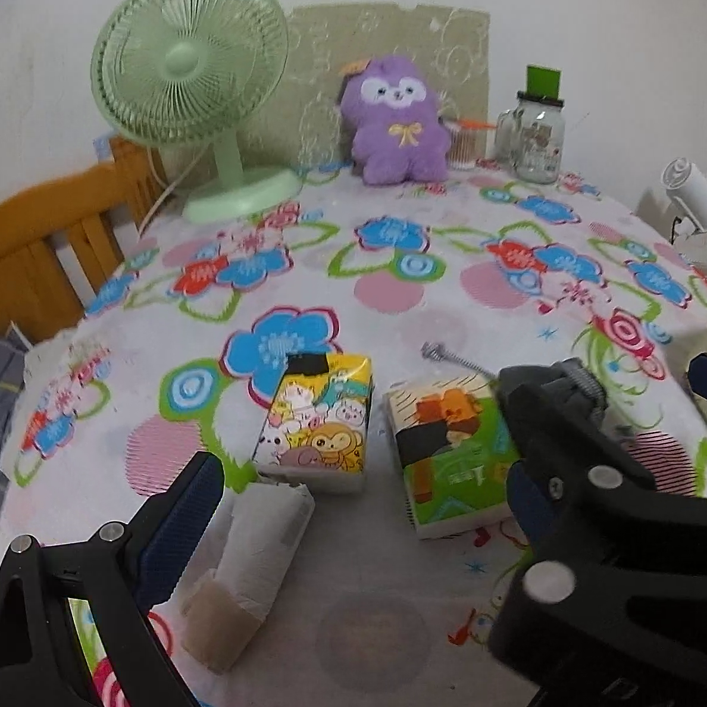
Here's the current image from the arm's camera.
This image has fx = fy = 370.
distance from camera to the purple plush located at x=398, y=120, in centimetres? 41.4
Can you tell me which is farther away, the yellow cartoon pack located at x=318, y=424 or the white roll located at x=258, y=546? yellow cartoon pack
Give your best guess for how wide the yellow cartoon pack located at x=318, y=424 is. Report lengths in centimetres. 5.0
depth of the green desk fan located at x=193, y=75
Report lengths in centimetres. 25.3
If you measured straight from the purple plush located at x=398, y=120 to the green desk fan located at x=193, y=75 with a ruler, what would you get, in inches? 10.6
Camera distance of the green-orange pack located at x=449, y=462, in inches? 5.9
